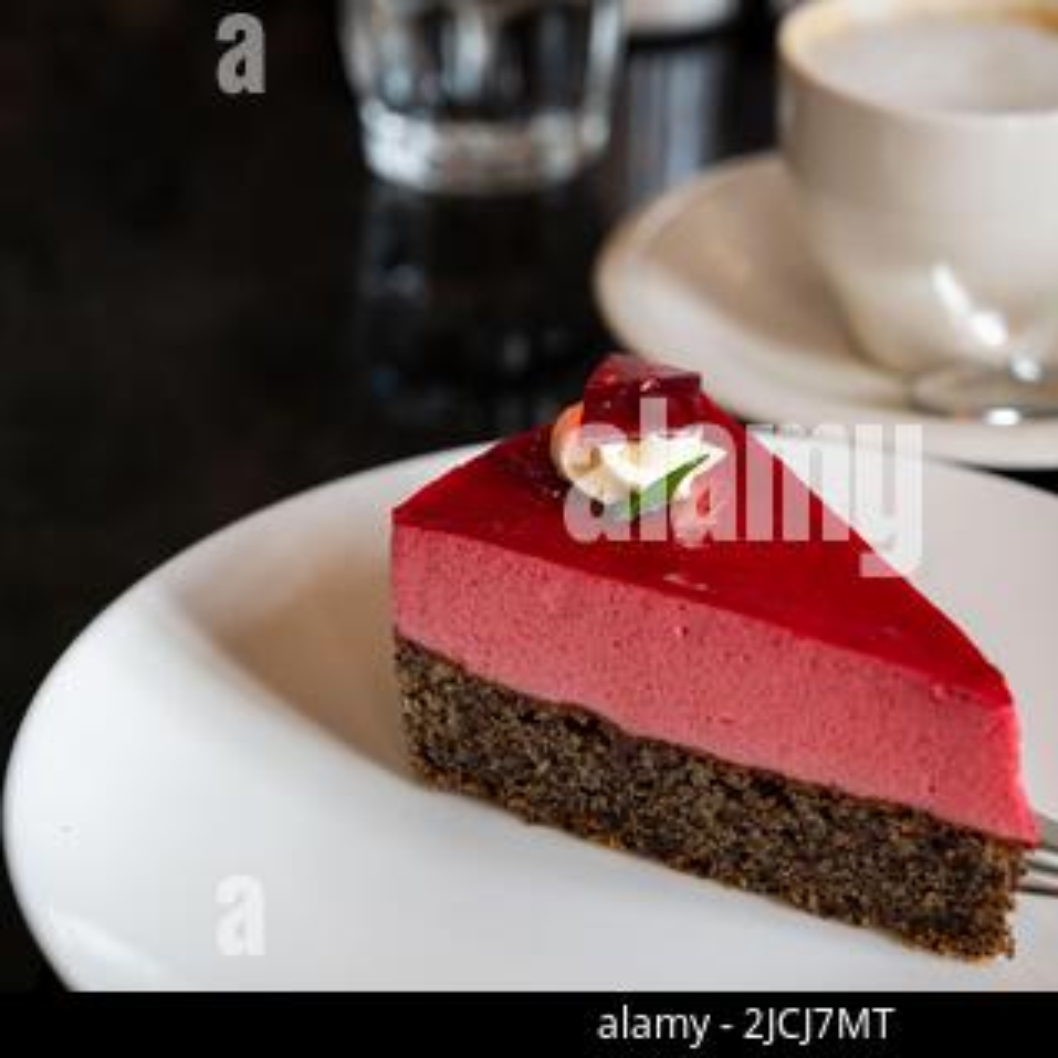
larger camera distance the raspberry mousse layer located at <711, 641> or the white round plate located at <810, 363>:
The white round plate
